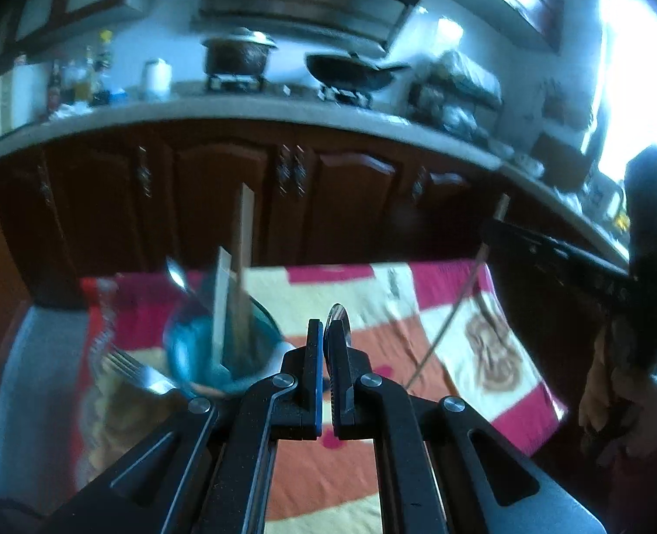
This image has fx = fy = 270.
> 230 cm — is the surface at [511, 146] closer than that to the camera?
Yes.
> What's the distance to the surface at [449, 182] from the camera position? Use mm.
It's about 855 mm away.
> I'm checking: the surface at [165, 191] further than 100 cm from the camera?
No.
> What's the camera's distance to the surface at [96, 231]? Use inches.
About 23.9 in from the camera.
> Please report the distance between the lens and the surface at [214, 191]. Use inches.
The camera is 26.6 in from the surface at [214, 191].
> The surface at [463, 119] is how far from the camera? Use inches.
I'd estimate 40.4 in.
